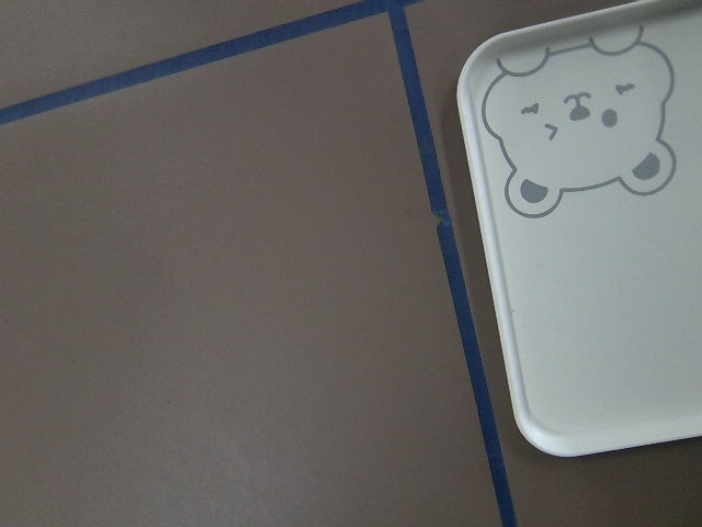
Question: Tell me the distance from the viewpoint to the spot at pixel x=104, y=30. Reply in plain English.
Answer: Around 32.9 cm.

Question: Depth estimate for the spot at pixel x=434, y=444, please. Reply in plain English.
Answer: Its depth is about 34.9 cm.

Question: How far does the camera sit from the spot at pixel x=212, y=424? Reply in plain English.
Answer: Looks like 36.2 cm.

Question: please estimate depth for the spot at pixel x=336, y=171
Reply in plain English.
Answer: 32.9 cm, roughly.

